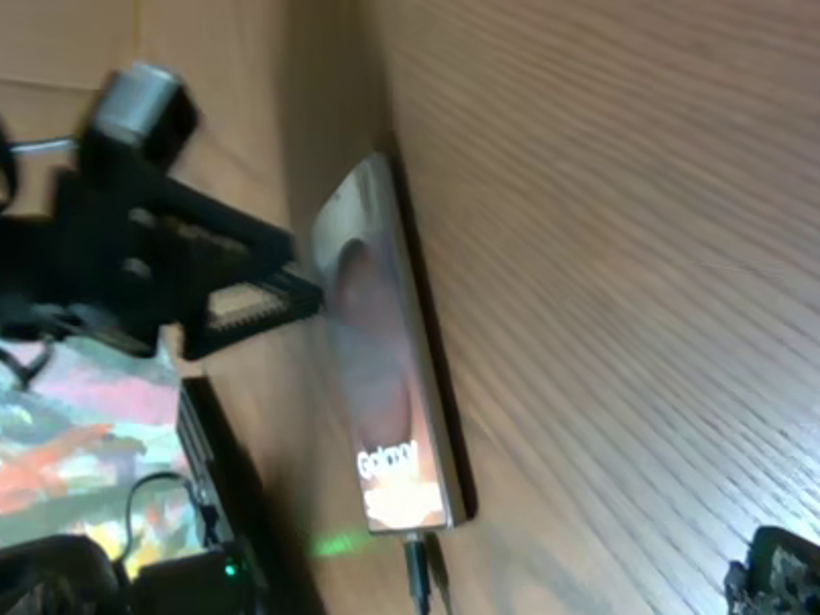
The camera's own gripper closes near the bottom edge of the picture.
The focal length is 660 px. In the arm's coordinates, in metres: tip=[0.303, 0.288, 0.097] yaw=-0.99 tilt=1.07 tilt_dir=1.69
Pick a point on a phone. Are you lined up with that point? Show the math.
Phone: pixel (403, 465)
Going straight down, the gripper lands at: (787, 510)
Offset right in the image ≈ -0.151 m
Offset up in the image ≈ -0.012 m (as if seen from straight overhead; perspective puts the point's pixel above the landing spot)
Image right, in the arm's axes = (cos(yaw), sin(yaw)) = (cos(-0.99), sin(-0.99)) = (0.549, -0.836)
Image up, in the arm's axes = (-sin(yaw), cos(yaw)) = (0.836, 0.549)
Move = offset right * image right + offset up * image up = -0.151 * (0.549, -0.836) + (-0.012) * (0.836, 0.549) = (-0.093, 0.120) m
Goal = tip + move = (0.303, 0.288) + (-0.093, 0.120) = (0.210, 0.408) m
Length of the move = sqrt((-0.093)^2 + 0.120^2) = 0.152 m
Lined up (within 0.02 m)? 0.152 >= 0.02, so no
